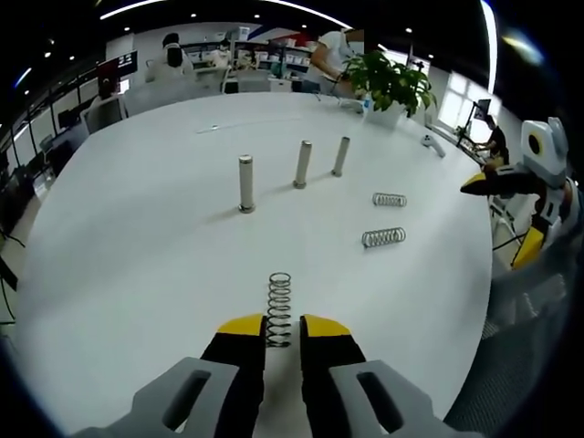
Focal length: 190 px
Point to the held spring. column 280, row 309
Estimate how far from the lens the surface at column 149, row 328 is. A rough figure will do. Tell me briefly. 100 mm, roughly.
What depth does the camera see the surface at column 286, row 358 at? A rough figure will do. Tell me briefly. About 105 mm from the camera.
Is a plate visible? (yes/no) no
